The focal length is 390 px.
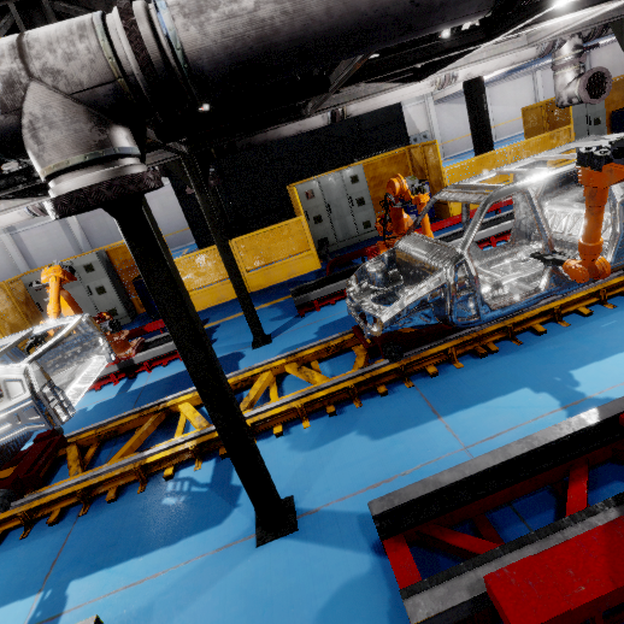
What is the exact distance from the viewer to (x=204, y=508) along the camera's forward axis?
3936 millimetres

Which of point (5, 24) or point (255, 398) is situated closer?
point (5, 24)

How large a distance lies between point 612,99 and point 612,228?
39.3 feet

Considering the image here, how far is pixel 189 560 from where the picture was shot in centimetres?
346

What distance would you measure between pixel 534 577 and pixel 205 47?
300 centimetres

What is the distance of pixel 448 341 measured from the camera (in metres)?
4.76

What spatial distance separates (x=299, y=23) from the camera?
178 centimetres

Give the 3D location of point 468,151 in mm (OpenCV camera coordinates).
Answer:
(11025, -11378, 26096)

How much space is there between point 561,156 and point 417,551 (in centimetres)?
500

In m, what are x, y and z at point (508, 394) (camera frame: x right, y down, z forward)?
(2.03, 0.83, 3.95)

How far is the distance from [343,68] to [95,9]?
2186 mm

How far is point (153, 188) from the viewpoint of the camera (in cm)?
209

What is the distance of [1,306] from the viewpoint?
10091 mm

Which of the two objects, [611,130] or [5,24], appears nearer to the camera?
[5,24]

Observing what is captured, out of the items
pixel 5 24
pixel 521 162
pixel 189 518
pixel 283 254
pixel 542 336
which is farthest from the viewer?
pixel 283 254

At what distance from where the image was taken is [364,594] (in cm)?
274

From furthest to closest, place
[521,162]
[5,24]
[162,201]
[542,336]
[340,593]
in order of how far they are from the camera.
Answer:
[162,201] > [521,162] > [542,336] > [340,593] > [5,24]

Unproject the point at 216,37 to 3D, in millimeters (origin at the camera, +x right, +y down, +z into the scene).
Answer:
(-447, -1290, 1744)

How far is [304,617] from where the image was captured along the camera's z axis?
2.75 meters

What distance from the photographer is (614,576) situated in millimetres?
1831

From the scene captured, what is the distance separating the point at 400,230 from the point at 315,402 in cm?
404

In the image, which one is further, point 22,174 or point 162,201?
point 162,201

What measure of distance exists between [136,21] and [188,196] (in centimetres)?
1482
